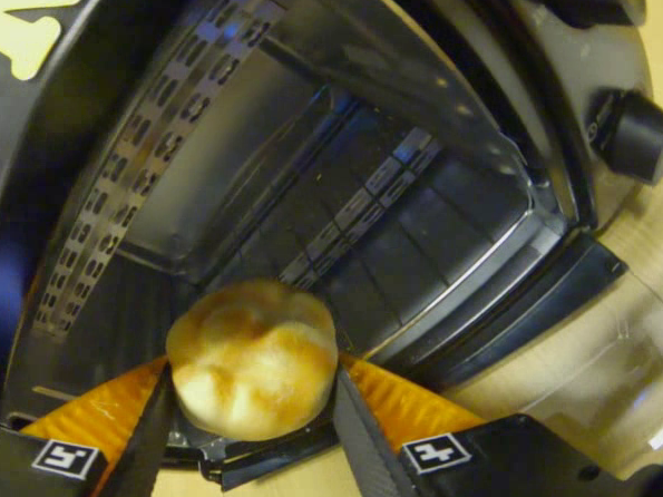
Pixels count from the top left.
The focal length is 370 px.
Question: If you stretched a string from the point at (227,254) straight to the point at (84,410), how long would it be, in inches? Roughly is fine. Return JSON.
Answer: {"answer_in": 14}

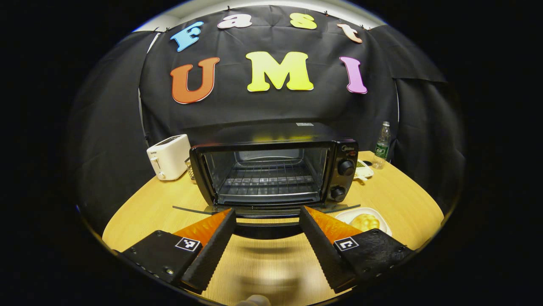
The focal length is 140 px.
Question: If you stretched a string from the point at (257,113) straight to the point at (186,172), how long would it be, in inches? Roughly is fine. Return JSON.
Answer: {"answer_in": 16}

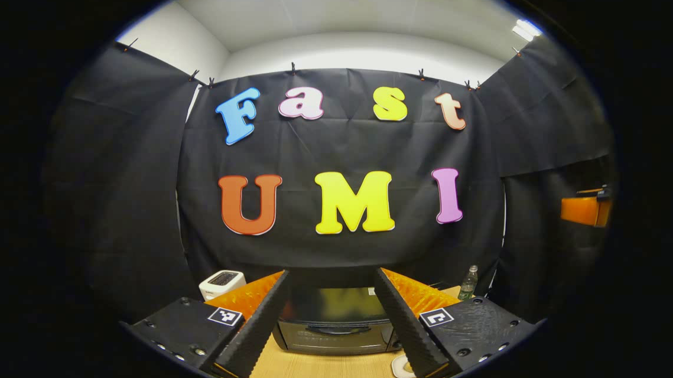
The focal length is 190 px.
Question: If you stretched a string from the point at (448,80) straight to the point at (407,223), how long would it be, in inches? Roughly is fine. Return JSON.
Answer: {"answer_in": 43}

